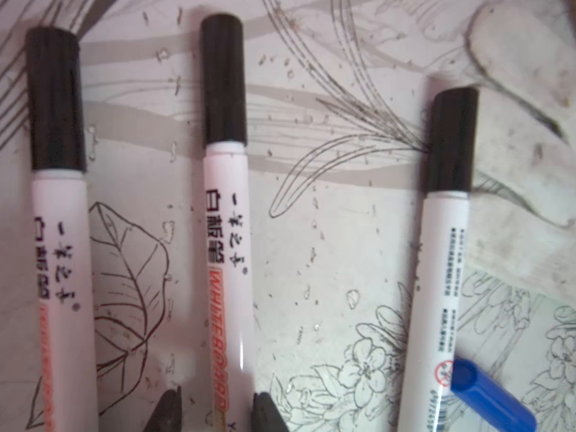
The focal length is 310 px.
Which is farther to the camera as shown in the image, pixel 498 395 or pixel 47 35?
pixel 498 395

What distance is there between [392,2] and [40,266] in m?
0.142

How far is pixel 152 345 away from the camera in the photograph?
0.300 ft

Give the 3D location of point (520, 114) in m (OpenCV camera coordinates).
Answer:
(0.086, -0.036, 0.146)

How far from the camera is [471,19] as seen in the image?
142 mm

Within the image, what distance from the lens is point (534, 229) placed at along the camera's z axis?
15.0 centimetres

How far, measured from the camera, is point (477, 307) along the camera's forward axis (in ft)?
0.480

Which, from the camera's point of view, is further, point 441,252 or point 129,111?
point 441,252

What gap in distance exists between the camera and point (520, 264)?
14.7cm

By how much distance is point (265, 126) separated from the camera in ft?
0.351

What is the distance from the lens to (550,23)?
6.22 inches

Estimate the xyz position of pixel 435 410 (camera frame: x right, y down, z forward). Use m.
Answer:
(0.050, 0.064, 0.122)

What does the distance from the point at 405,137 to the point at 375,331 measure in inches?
2.70

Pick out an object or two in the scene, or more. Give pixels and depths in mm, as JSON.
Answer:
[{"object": "loose blue pen cap", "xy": [489, 406], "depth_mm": 136}]

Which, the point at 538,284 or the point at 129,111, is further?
the point at 538,284

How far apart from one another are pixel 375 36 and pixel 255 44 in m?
0.046

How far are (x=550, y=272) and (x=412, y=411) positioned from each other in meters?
0.081

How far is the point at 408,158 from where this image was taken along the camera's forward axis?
13.1cm
